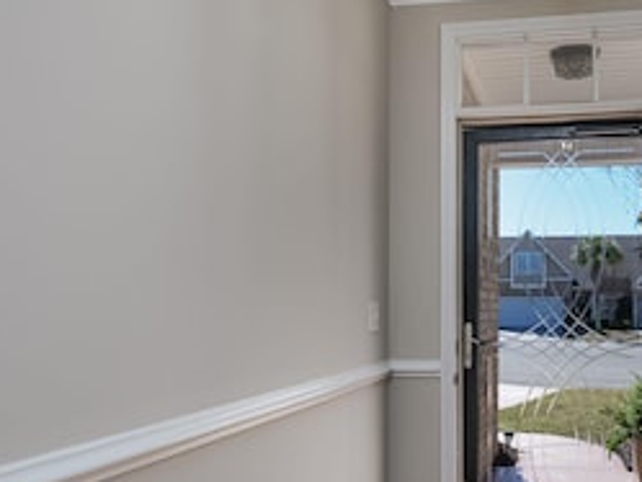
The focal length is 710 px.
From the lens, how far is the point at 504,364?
324 cm

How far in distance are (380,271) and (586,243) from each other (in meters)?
0.93

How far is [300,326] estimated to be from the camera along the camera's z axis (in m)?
2.22

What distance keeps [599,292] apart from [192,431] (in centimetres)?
212

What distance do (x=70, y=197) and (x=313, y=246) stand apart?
43.8 inches

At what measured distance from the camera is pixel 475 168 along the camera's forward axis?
3.26 m

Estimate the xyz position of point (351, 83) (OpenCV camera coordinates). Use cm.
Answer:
(14, -58, 279)

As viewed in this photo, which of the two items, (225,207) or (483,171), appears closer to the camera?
(225,207)

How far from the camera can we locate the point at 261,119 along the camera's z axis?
203 cm

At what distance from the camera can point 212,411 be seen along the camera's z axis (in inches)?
66.2

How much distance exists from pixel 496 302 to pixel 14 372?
2450 mm

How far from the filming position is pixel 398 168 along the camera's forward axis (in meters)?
3.26

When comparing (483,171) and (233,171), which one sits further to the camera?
(483,171)

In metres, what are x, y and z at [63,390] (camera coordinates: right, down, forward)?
(-0.42, 0.26, 1.27)

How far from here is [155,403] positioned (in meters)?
1.50

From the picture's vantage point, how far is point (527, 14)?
314cm

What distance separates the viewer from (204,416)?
64.7 inches

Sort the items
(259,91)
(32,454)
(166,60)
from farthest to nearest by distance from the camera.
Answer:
(259,91)
(166,60)
(32,454)

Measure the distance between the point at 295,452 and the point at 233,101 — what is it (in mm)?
1032

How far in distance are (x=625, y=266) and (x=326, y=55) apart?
157 centimetres

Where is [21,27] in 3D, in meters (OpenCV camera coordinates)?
(-0.44, -0.32, 1.24)

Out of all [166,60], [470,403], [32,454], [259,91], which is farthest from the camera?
[470,403]
